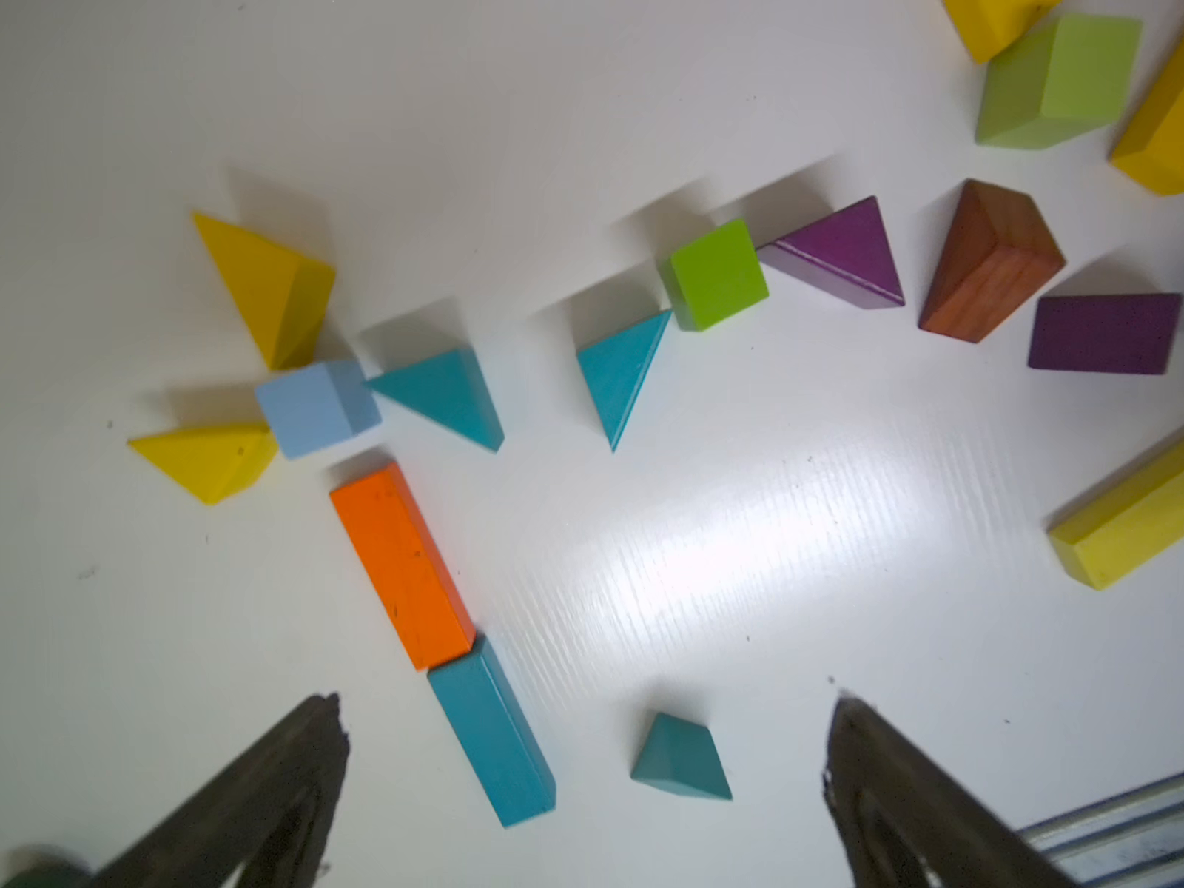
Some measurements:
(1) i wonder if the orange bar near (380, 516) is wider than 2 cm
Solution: Yes.
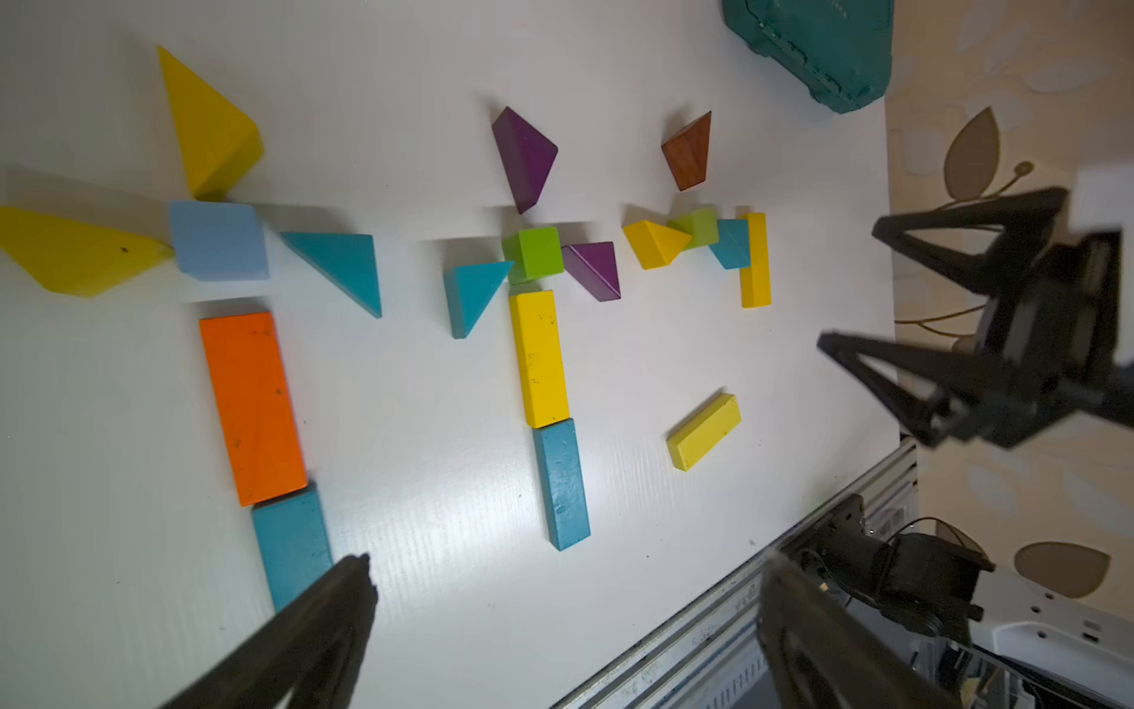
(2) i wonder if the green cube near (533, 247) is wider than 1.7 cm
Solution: Yes.
